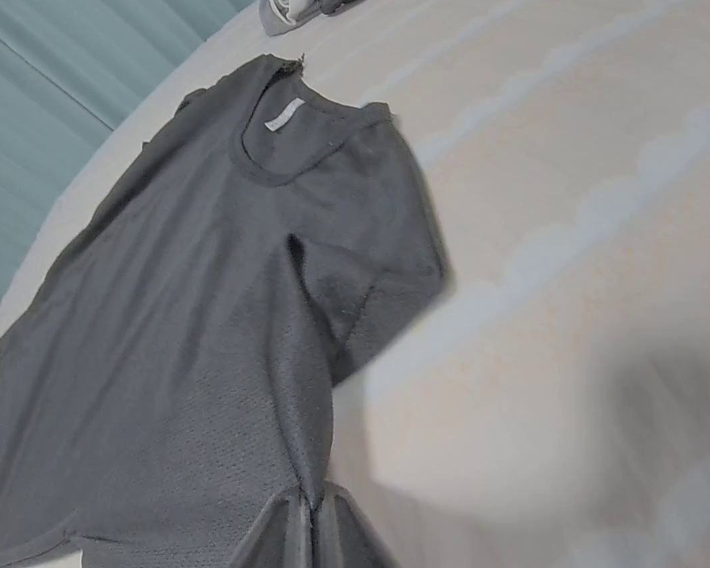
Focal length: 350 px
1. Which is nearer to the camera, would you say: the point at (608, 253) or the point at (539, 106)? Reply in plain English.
The point at (608, 253), by the look of it.
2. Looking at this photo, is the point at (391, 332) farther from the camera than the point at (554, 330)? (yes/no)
Yes.
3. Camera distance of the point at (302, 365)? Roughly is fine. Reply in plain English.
10 centimeters.
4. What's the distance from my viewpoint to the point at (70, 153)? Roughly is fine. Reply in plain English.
Estimated at 131 centimeters.
